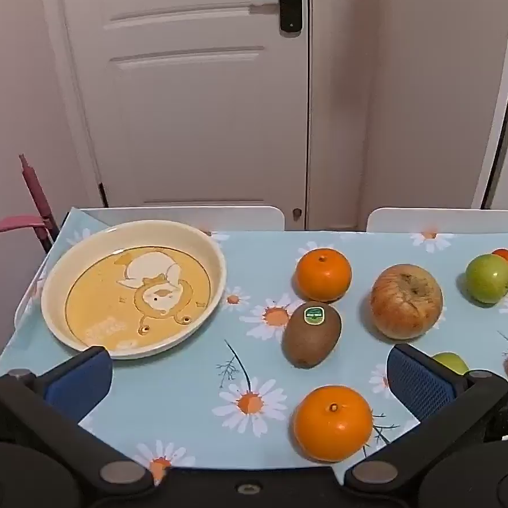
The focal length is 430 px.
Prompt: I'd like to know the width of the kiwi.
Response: 0.048 metres

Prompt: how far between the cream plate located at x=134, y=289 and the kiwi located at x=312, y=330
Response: 0.207 metres

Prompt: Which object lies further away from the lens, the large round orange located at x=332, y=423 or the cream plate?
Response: The cream plate

